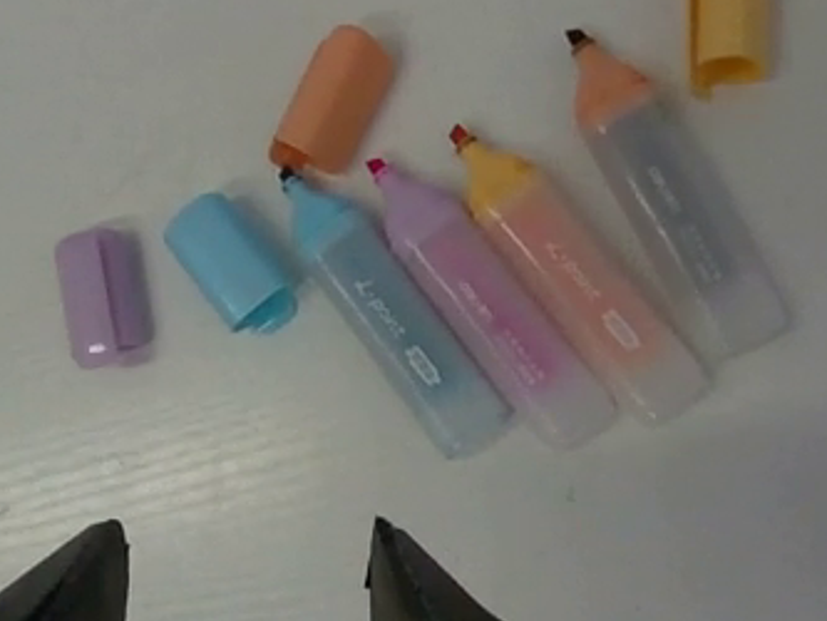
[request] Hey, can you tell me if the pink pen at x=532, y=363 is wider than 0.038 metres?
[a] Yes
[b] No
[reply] b
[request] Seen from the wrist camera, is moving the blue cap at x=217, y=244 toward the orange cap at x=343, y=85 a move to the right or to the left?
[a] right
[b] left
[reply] a
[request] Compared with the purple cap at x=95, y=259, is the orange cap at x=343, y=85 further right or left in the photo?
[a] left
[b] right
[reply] b
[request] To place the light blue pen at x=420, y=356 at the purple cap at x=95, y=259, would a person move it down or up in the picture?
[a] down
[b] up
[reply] b
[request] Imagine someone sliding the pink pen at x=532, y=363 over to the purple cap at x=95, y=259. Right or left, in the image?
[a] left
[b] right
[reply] a
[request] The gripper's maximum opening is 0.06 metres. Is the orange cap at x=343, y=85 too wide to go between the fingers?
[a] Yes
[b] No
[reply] b
